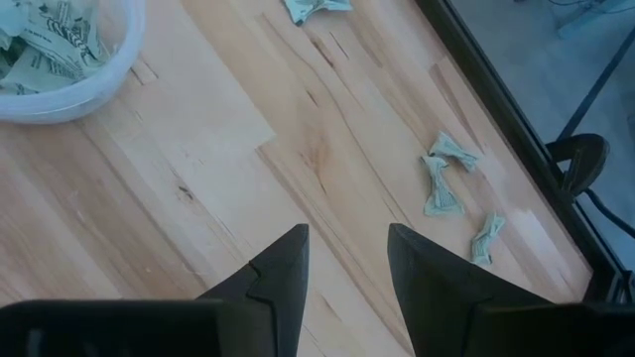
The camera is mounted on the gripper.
Say whether the pale green sachet at [444, 203] is less than 13 centimetres from the pincer tips. (yes/no)
No.
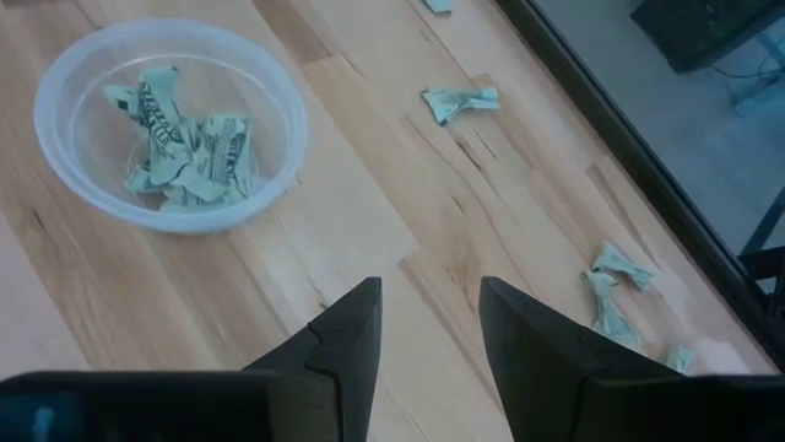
Say whether the dark frame rail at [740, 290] is less than 20 centimetres from the pincer tips. (yes/no)
No.
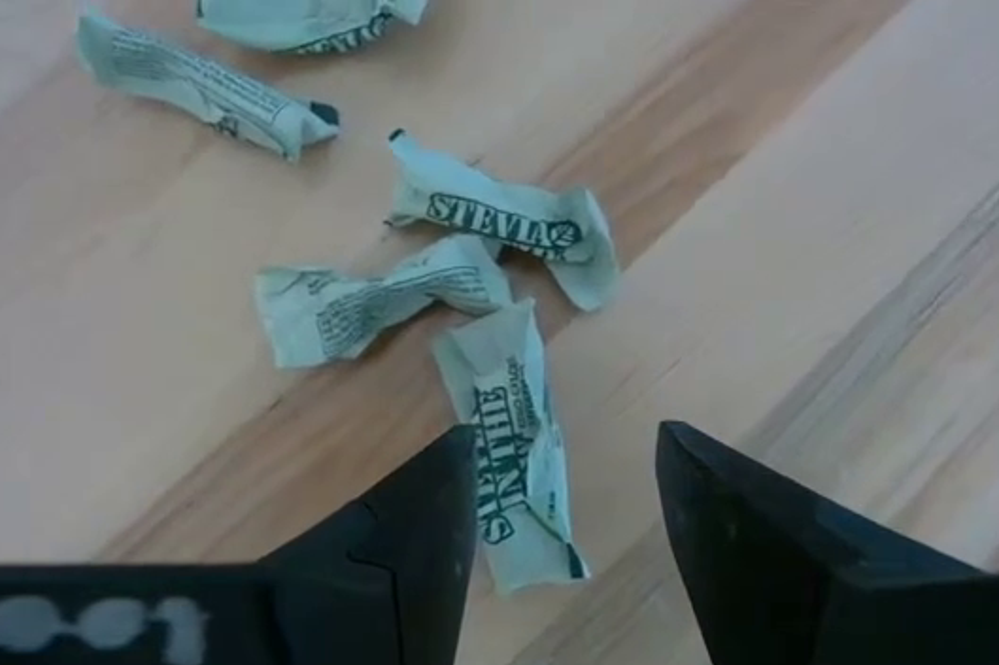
Say whether the pale green sachet at [138, 65] is less than 7 centimetres from the pincer tips. (yes/no)
No.
